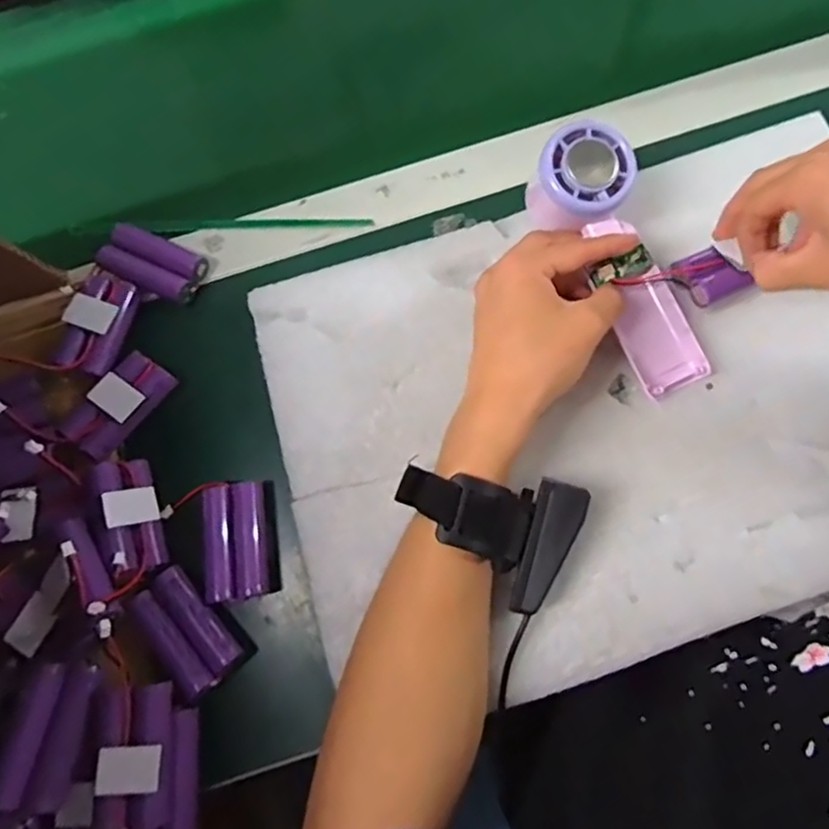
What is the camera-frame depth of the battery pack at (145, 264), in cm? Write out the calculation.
Opposite edges: (99, 248), (195, 292)
Physical size across the view ≈ 7.2 cm
Size in the image = sqrt((195 - 99)^2 + (292 - 248)^2) = 106 px
Focal length ≈ 640 px
Distance from the camera = focal length * physical size / size in the image = 640 * 7.2 / 106 = 43.5 cm
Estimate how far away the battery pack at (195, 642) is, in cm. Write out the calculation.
Opposite edges: (151, 580), (226, 676)
Physical size across the view ≈ 6.9 cm
Size in the image = sqrt((226 - 151)^2 + (676 - 580)^2) = 122 px
Distance from the camera = focal length * physical size / size in the image = 640 * 6.9 / 122 = 36.2 cm
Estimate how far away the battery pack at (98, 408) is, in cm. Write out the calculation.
Opposite edges: (159, 365), (79, 448)
Physical size across the view ≈ 7.3 cm
Size in the image = sqrt((159 - 79)^2 + (448 - 365)^2) = 115 px
Distance from the camera = focal length * physical size / size in the image = 640 * 7.3 / 115 = 40.6 cm
